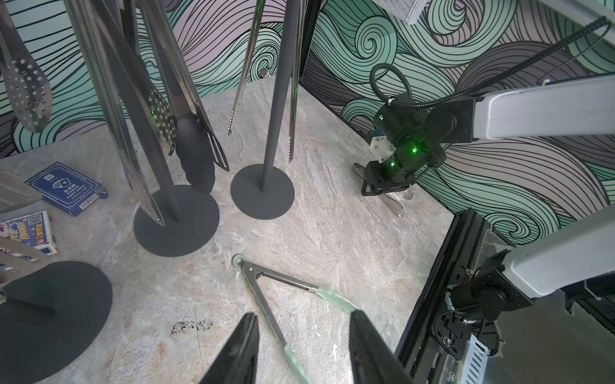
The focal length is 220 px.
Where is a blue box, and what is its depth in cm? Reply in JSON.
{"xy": [66, 186], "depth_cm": 36.5}
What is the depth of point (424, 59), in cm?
55.8
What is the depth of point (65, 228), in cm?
35.0
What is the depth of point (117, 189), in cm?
40.4
